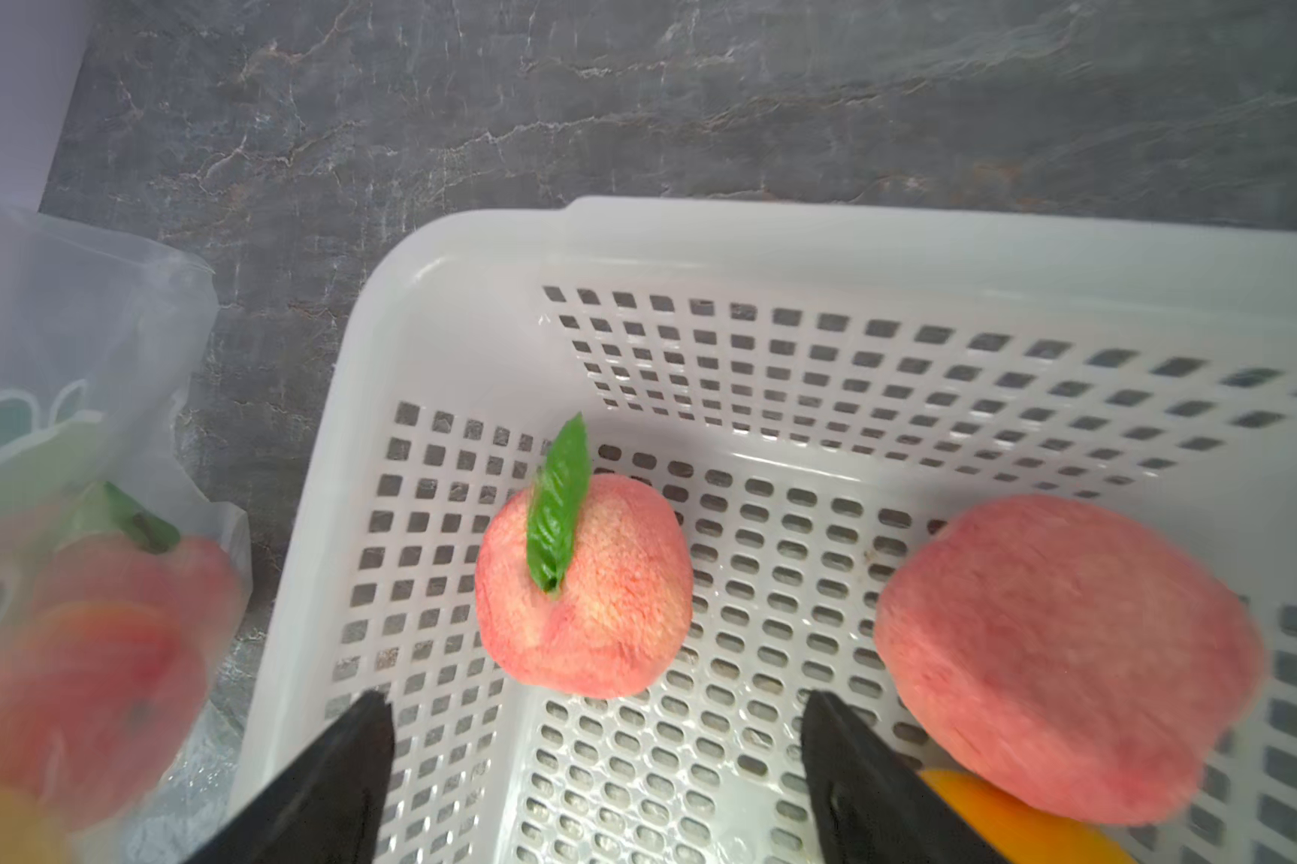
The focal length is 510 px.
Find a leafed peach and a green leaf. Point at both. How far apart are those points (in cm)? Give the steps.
Leafed peach: pixel (595, 600), depth ≈ 14.4 cm
Green leaf: pixel (557, 508), depth ≈ 15.1 cm
Gap in the image plane ≈ 2.6 cm
Depth gap = 15.1 − 14.4 = 0.7 cm
Distance = √(gap in the image plane² + depth gap²) = √(2.6² + 0.7²) = 2.7 cm
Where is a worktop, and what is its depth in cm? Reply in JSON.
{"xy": [570, 101], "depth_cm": 25.2}
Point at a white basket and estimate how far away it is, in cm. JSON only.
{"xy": [727, 225], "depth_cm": 11.1}
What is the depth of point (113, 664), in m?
0.182
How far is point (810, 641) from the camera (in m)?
0.190
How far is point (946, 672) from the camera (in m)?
0.126
